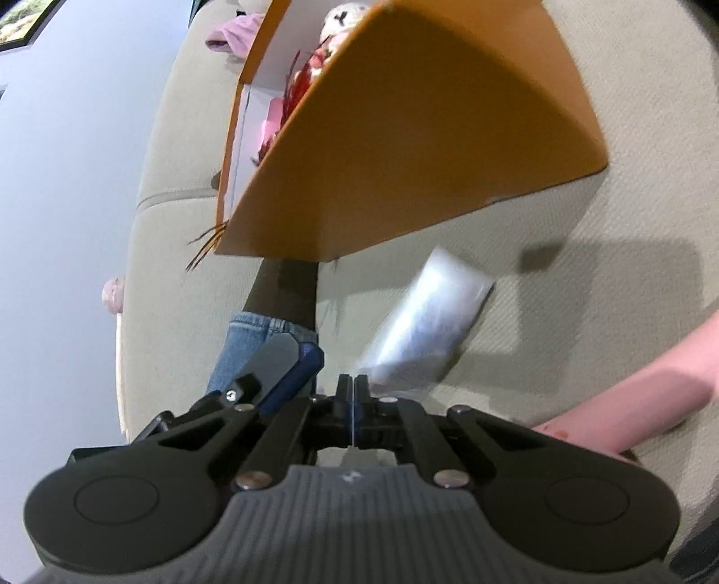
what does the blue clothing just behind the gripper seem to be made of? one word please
denim

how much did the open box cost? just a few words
can't tell from the photo

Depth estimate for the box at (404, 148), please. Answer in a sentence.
The image puts the box at (404, 148) at a depth of 11.1 cm.

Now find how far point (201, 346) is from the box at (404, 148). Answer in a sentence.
Taking depth into account, the box at (404, 148) and point (201, 346) are 41.9 cm apart.

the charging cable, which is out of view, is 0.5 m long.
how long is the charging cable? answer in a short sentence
the charging cable is 0.5 m long.

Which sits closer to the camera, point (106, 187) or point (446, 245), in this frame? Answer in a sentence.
Measured from the camera, the closer of point (106, 187) and point (446, 245) is point (446, 245).

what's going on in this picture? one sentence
a black gripper is in front of a shiny whitish packet on a beige cushioned surface, with an open orange-brown box of small items above it and a pink object off to the right.

